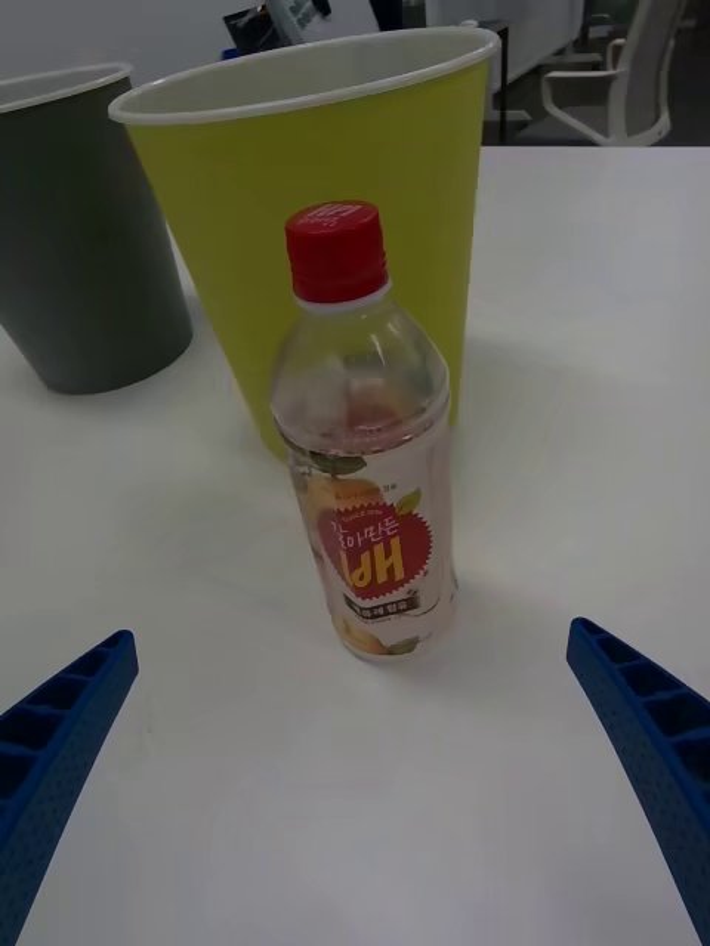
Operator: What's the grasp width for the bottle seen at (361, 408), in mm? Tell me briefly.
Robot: The real-world width of the bottle seen at (361, 408) is close to 61 mm.
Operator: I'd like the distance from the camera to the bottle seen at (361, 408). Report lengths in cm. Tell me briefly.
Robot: The distance from the camera to the bottle seen at (361, 408) is 19 cm.
